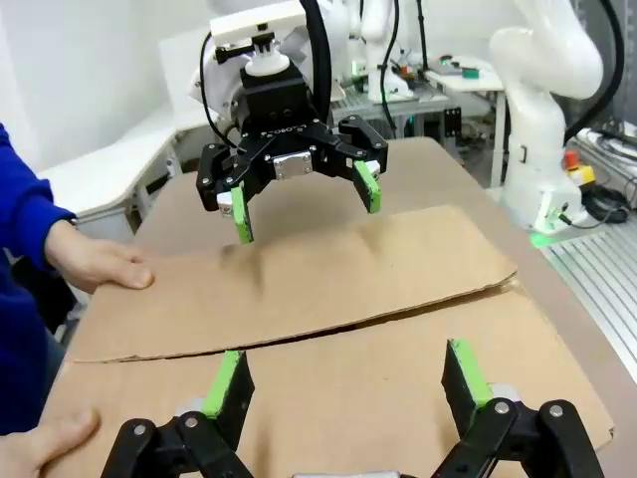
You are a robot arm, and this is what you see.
is the camera less than 8 feet away from the spot at [454, 134]
Format: JSON
Answer: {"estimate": true}
which is nearer, the spot at [135, 64] or the spot at [63, 192]
Format: JSON
Answer: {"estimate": "spot at [63, 192]"}
Find the distance between the spot at [379, 33] and the camera. Give it in feet. Roughly is fine. Format: JSON
Answer: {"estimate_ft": 5}
What's the depth to the spot at [143, 54], in feet? Roughly is fine. Format: JSON
Answer: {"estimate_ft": 7}
0.4 feet — is the spot at [616, 388] closer than that to the camera? Format: JSON
Answer: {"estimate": false}
